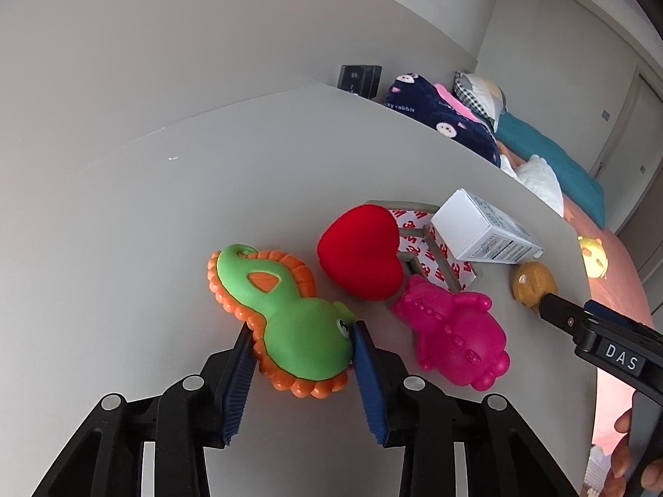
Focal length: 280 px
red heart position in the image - (361,253)
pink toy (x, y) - (455,333)
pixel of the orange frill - (303,388)
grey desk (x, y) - (99,251)
